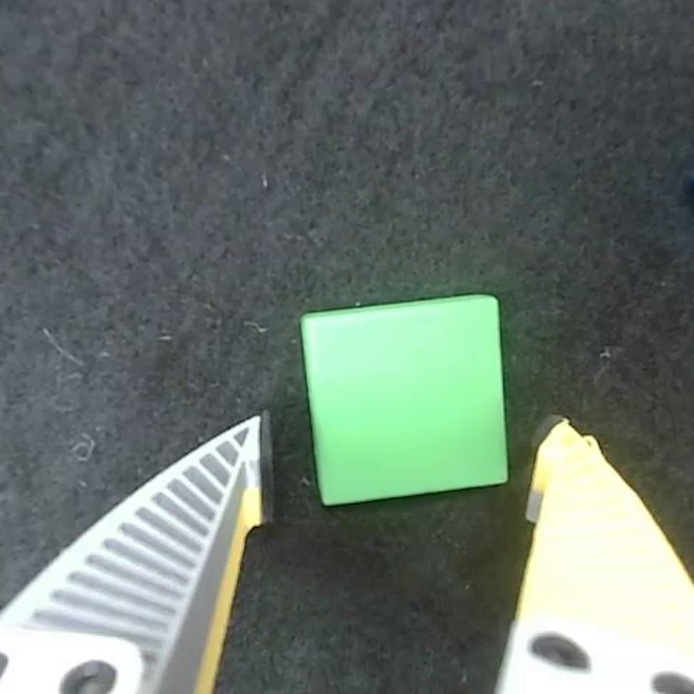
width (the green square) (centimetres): 3.8
